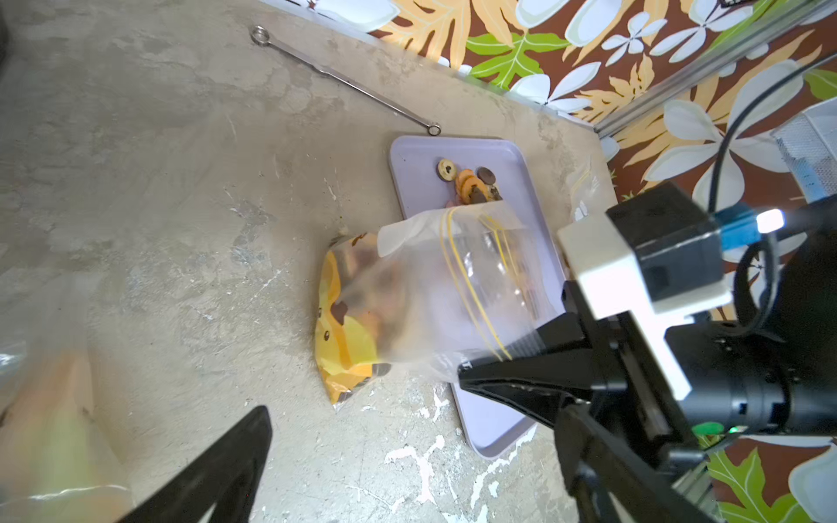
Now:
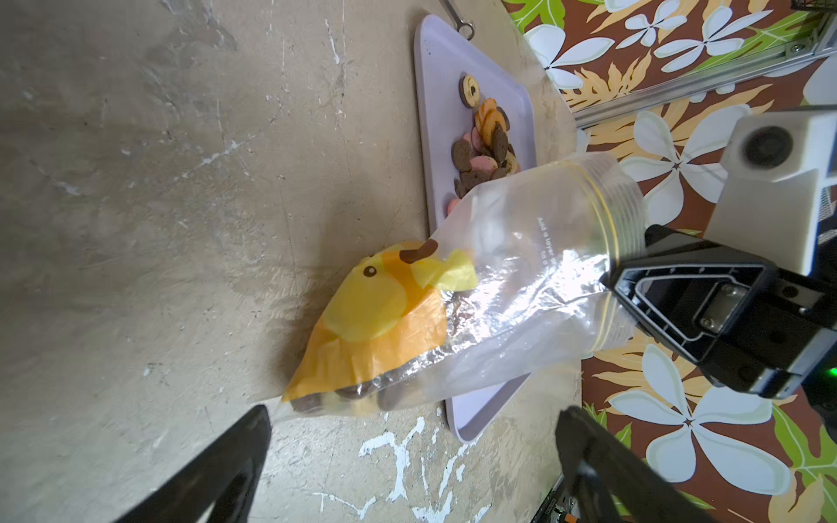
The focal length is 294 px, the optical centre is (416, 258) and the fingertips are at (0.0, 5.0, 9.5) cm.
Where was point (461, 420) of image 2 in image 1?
[480, 441]
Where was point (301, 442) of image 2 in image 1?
[338, 449]
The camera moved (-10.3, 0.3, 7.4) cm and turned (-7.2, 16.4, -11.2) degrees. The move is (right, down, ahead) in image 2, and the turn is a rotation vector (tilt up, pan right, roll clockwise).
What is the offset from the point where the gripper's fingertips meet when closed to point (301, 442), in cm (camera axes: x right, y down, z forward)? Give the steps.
Same point in image 1: (338, 449)
Lens distortion: small
Without the rotation = (338, 449) rotated by (7.2, -16.4, 11.2) degrees = (211, 395)
Parallax in x = 211 - 301 = -90 px
Pixels from centre = 211 - 416 = -205 px
Depth = (focal length * move right - pixels from centre * move ahead) / parallax = (294 * (-10.3) - (-205) * 7.4) / (-90) = (-3028.2 - (-1517)) / (-90) = -1511.2 / (-90) = 16.8 cm
Right of the camera: about -6.6 cm
Down from the camera: about 9.9 cm
From the fingertips = (right, down, depth) - fingertips = (-6.6, 9.9, 16.8) - (0.0, 5.0, 9.5) = (-6.6, 4.9, 7.3) cm
Between the fingers? no
